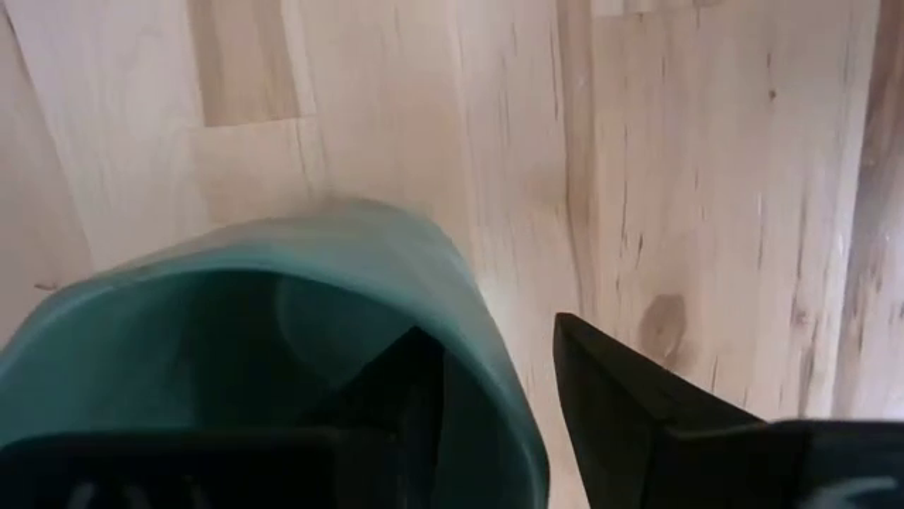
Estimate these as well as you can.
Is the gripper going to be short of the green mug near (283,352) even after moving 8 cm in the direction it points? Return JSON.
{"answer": false}

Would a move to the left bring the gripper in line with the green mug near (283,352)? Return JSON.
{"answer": true}

